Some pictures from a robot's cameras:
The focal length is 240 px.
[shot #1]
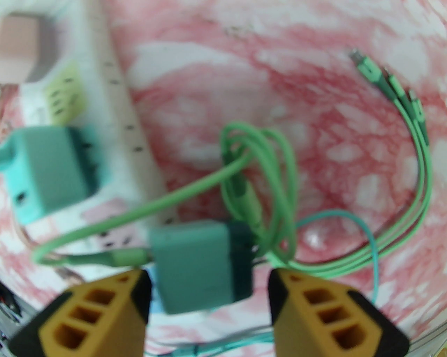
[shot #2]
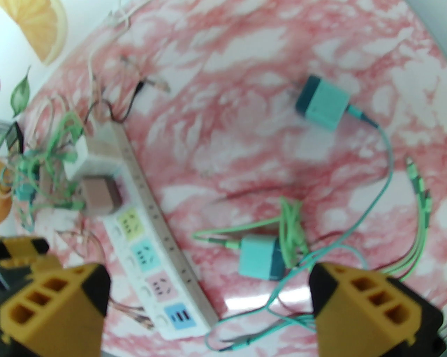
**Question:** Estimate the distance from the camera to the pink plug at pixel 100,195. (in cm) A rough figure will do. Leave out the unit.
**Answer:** 25

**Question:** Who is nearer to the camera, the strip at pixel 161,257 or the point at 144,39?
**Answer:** strip at pixel 161,257

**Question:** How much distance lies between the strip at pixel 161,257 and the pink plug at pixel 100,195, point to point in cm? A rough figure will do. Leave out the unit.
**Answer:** 10

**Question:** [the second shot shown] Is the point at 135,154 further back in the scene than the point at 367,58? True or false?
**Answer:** true

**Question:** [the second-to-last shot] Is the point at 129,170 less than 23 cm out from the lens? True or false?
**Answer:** true

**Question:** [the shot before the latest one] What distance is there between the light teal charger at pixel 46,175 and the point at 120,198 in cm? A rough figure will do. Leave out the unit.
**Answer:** 4

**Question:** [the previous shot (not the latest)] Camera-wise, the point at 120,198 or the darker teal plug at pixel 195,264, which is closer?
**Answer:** darker teal plug at pixel 195,264

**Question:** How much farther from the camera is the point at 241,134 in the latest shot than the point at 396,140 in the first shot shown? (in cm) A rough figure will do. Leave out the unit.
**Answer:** 14

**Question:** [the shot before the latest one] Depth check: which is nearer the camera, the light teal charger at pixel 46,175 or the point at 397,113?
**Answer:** light teal charger at pixel 46,175

